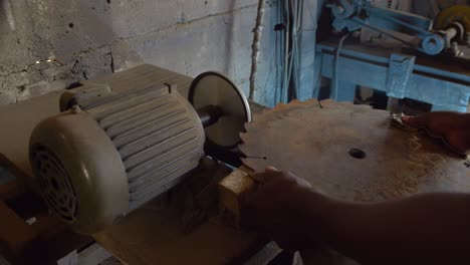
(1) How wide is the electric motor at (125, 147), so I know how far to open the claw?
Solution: about 21.1cm
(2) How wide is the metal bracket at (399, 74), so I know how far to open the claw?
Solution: about 8.1cm
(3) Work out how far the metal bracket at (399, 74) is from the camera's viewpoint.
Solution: about 240.1cm
